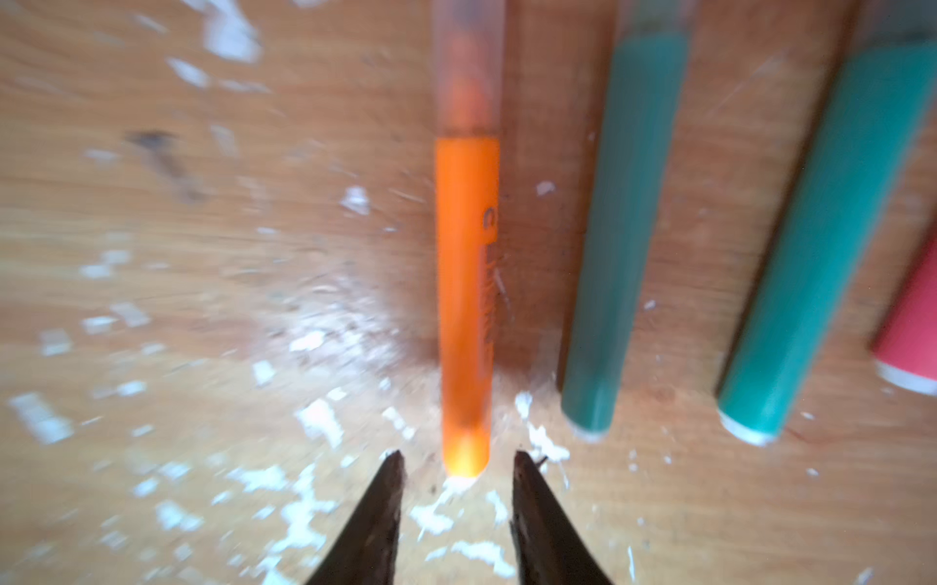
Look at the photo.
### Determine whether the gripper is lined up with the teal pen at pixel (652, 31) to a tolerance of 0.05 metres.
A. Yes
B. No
B

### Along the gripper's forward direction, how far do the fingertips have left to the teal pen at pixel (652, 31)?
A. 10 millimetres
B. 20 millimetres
B

